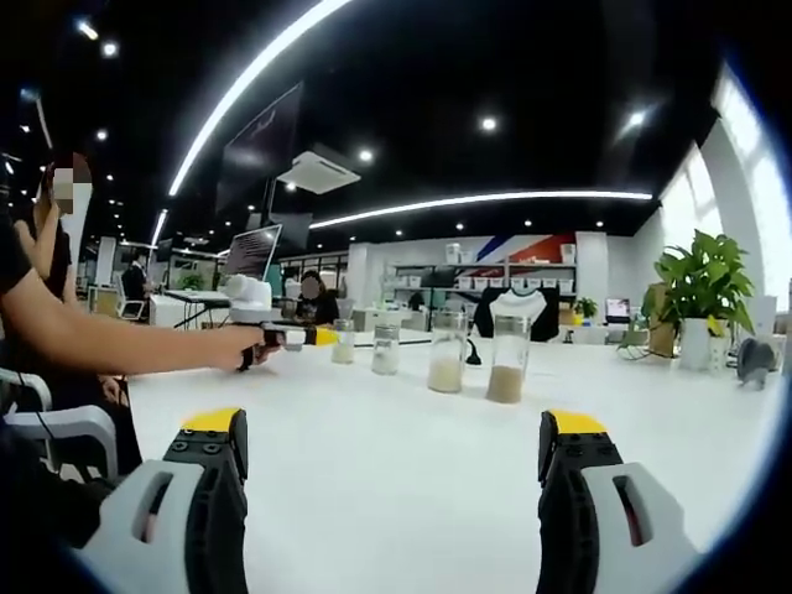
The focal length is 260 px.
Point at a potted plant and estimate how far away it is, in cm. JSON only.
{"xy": [584, 306], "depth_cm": 243.6}
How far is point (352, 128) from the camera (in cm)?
258.8
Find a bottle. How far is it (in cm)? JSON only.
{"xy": [449, 327], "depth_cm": 37.2}
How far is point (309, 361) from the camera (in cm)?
50.7
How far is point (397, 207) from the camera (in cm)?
430.7
